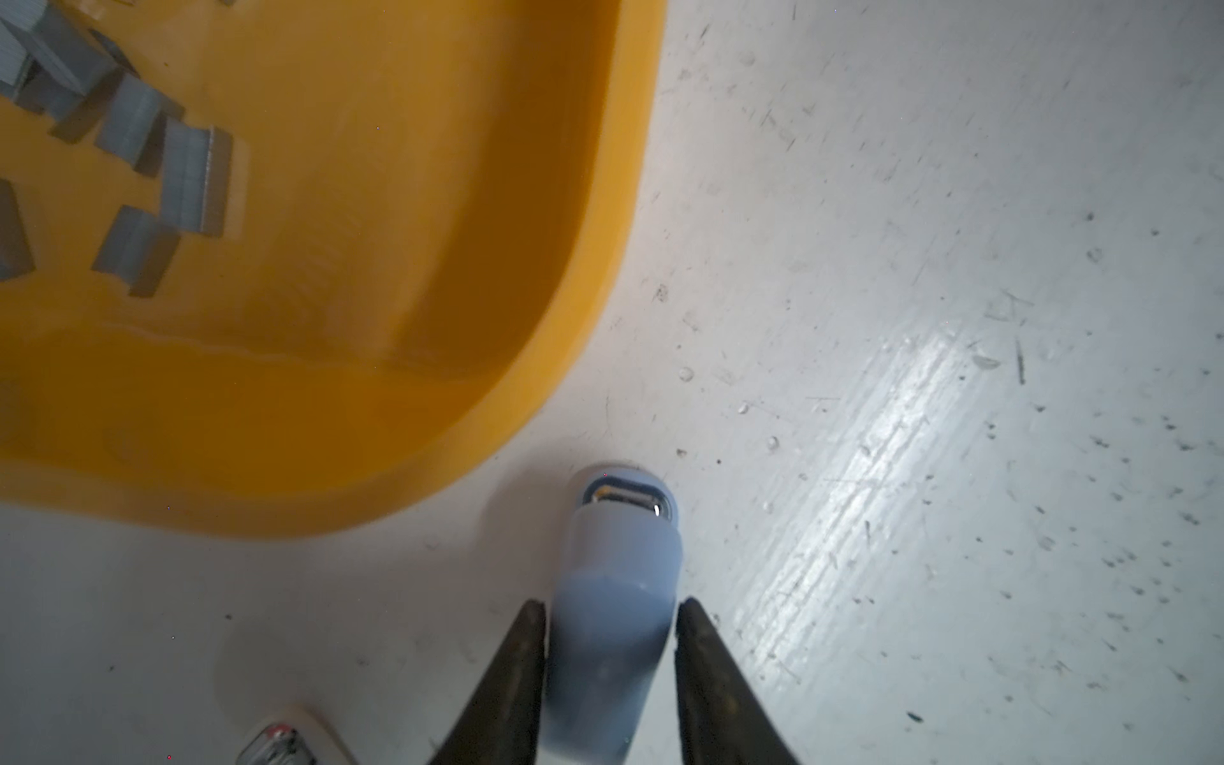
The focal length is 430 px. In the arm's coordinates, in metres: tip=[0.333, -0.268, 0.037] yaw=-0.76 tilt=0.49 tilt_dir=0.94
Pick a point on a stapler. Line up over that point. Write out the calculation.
Stapler: pixel (612, 597)
Spot straight below the gripper: (605, 622)
Offset right in the picture ≈ 0.002 m
Offset up in the picture ≈ 0.011 m
Picture right, in the arm's axes = (cos(yaw), sin(yaw)) = (cos(-0.76), sin(-0.76)) = (0.725, -0.689)
Picture up, in the arm's axes = (-sin(yaw), cos(yaw)) = (0.689, 0.725)
Move = offset right × picture right + offset up × picture up = 0.002 × (0.725, -0.689) + 0.011 × (0.689, 0.725) = (0.009, 0.007) m
New position = tip + move = (0.333, -0.268) + (0.009, 0.007) = (0.342, -0.261) m
Length of the move = √(0.009² + 0.007²) = 0.011 m
Lined up to begin with (within 0.02 m)? 0.011 < 0.02, so yes
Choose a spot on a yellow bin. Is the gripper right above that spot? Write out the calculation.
Yellow bin: pixel (597, 265)
Spot straight below the gripper: (605, 622)
Offset right in the picture ≈ 0.002 m
Offset up in the picture ≈ 0.062 m
Picture right, in the arm's axes = (cos(yaw), sin(yaw)) = (cos(-0.76), sin(-0.76)) = (0.725, -0.689)
Picture up, in the arm's axes = (-sin(yaw), cos(yaw)) = (0.689, 0.725)
Move = offset right × picture right + offset up × picture up = 0.002 × (0.725, -0.689) + 0.062 × (0.689, 0.725) = (0.044, 0.044) m
New position = tip + move = (0.333, -0.268) + (0.044, 0.044) = (0.377, -0.224) m
Length of the move = √(0.044² + 0.044²) = 0.062 m
Lined up (within 0.02 m)? 0.062 ≥ 0.02, so no
